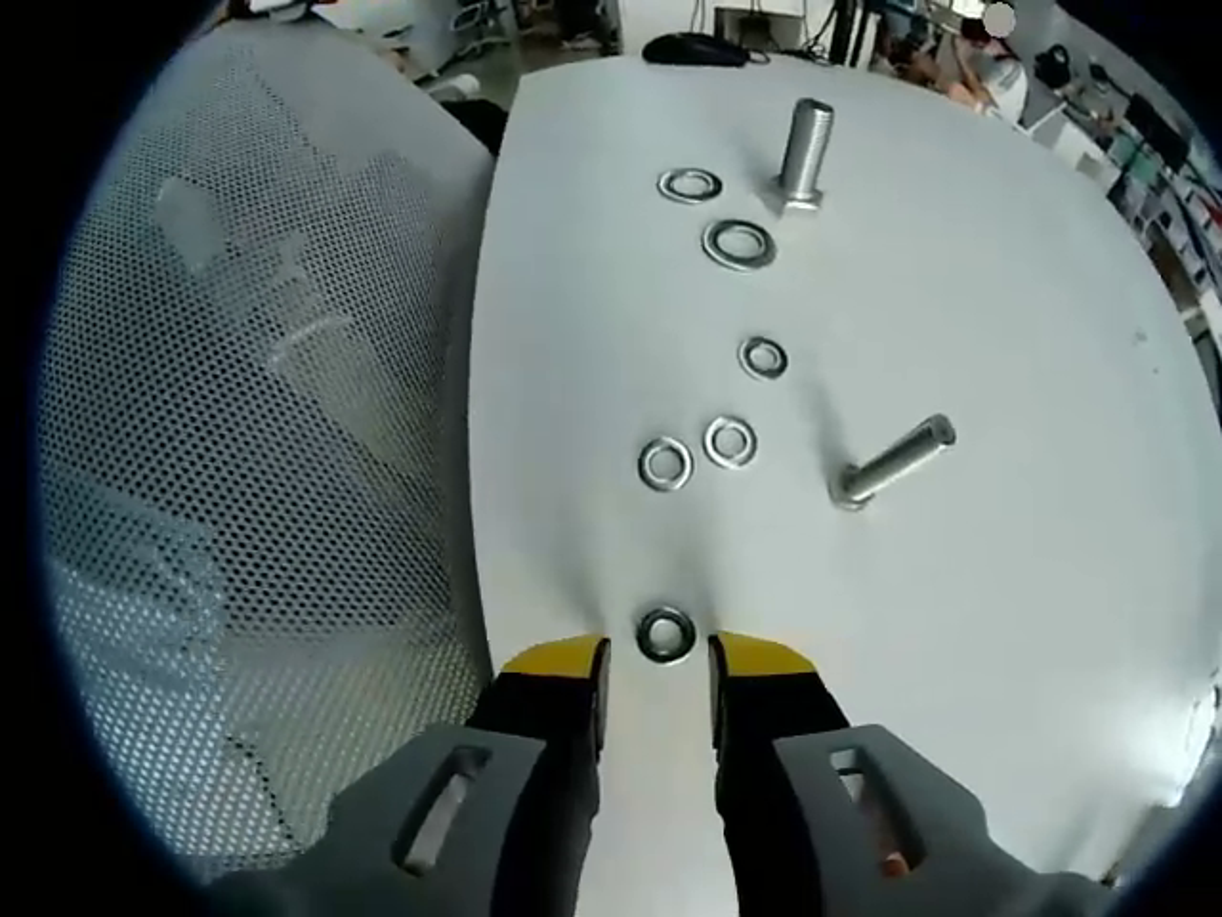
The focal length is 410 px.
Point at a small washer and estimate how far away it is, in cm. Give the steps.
Pixel: (728, 425)
Edges: (703, 443), (757, 443)
Size in pixels = 757 - 703 = 54 px
Actual size ≈ 2.0 cm
Depth = focal length * actual size / size in pixels = 410 * 2.0 / 54 = 15.2 cm
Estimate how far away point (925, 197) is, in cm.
18.6
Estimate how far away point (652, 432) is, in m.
0.149
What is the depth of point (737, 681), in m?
0.079
